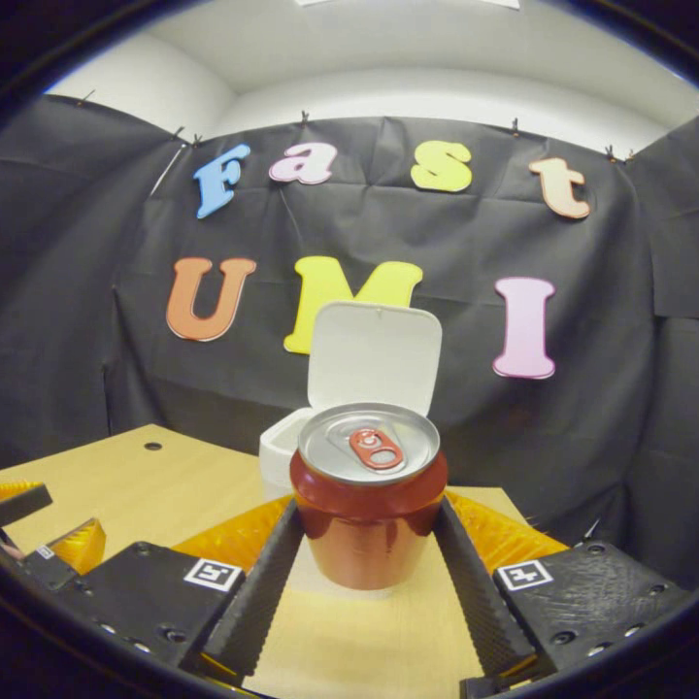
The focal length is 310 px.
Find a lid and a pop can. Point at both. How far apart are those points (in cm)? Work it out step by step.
Lid: pixel (375, 348), depth ≈ 44.7 cm
Pop can: pixel (366, 459), depth ≈ 10.3 cm
Gap in the image plane ≈ 6.0 cm
Depth gap = 44.7 − 10.3 = 34.4 cm
Distance = √(gap in the image plane² + depth gap²) = √(6.0² + 34.4²) = 34.9 cm
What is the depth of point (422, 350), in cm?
43.8
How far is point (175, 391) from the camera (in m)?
0.824
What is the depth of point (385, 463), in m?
0.102
